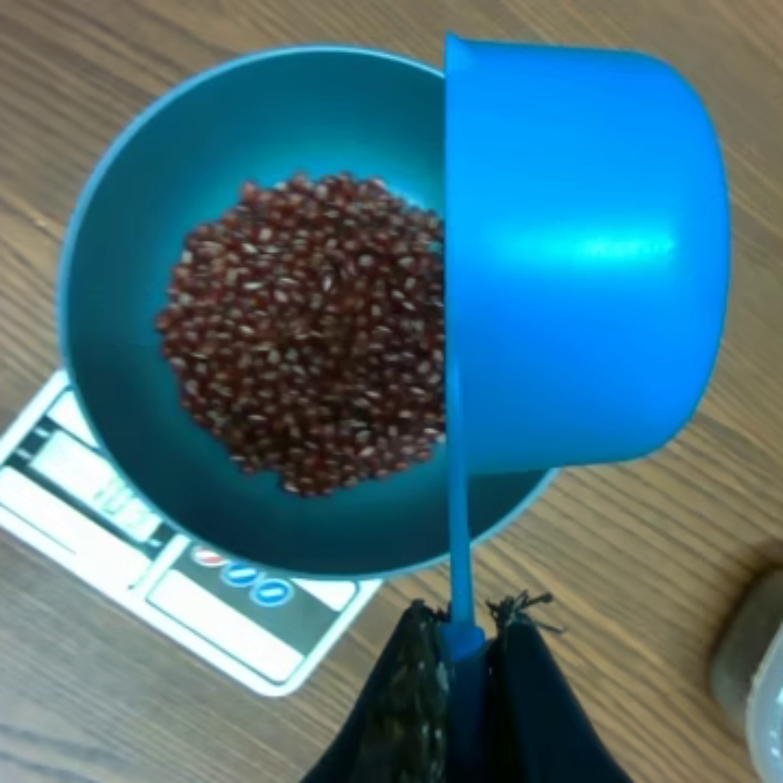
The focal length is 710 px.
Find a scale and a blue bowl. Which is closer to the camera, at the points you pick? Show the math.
Scale: pixel (259, 620), depth ~ 29.1 cm
Blue bowl: pixel (322, 109), depth ~ 24.2 cm
Depths: 24.2 < 29.1
Closer: blue bowl
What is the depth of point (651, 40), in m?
0.365
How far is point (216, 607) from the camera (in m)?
0.287
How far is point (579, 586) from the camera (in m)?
0.347
